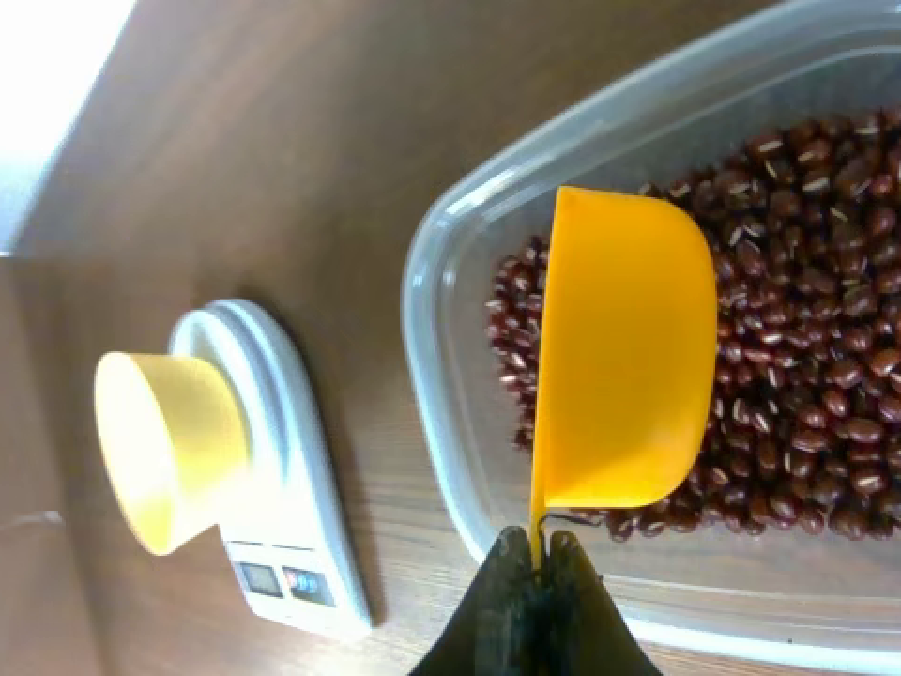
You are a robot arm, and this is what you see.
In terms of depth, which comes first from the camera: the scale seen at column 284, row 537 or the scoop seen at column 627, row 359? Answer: scoop
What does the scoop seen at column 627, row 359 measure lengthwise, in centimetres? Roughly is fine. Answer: 6
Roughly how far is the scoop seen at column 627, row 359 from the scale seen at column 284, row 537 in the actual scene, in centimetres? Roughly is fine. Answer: 35
